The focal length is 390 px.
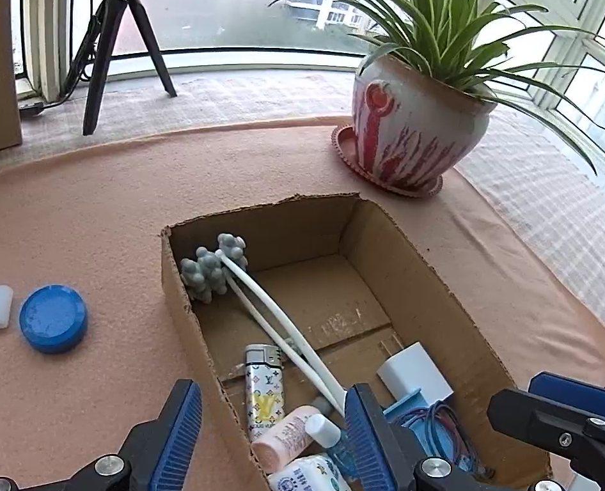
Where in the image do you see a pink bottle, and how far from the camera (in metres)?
(288,436), 0.179 metres

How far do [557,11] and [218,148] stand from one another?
3.871 ft

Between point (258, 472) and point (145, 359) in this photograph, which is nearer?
point (258, 472)

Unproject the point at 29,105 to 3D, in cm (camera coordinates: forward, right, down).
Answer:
(37.0, -32.1, -18.0)

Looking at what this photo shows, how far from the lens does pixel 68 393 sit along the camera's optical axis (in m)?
0.20

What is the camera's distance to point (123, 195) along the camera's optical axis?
1.072 ft

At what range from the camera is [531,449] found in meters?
0.20

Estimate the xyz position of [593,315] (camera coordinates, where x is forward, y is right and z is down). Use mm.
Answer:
(409, 383, 78)

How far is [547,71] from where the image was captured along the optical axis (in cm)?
120.4

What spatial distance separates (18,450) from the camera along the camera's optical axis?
0.16 metres

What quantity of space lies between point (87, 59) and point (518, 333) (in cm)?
56.6

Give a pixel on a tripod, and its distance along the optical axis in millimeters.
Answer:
[105,51], 350 millimeters

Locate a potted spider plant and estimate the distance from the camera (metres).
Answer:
[419,126], 0.363 metres

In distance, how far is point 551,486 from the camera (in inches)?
2.36

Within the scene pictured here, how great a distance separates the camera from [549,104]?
4.271 ft

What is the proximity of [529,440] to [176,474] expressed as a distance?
5.05 inches

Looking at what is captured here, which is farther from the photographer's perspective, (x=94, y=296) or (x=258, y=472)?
(x=94, y=296)

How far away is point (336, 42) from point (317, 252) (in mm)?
549

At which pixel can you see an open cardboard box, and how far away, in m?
(182, 298), 0.197 m

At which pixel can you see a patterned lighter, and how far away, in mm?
[265, 394], 220 mm

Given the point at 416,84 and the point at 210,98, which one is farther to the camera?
the point at 210,98

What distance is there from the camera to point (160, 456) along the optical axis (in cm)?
7.5

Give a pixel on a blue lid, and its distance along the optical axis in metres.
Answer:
(54,319), 0.215 metres
